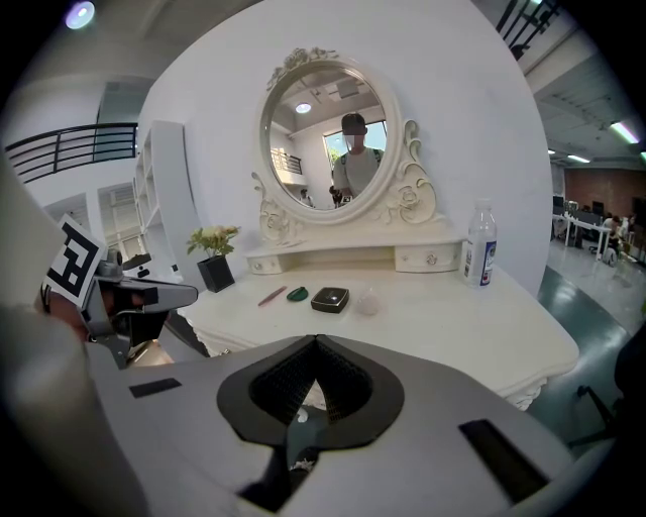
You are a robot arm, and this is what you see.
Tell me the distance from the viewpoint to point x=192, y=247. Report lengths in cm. Roughly 53.2 cm.
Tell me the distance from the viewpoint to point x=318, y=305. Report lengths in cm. Roughly 29.7 cm.
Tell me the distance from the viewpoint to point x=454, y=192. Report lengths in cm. Roughly 34.4 cm.
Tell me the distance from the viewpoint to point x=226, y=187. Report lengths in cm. Roughly 69.4 cm.
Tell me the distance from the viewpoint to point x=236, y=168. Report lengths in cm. Roughly 62.5 cm.
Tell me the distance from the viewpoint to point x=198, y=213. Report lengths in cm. Roughly 88.4 cm.
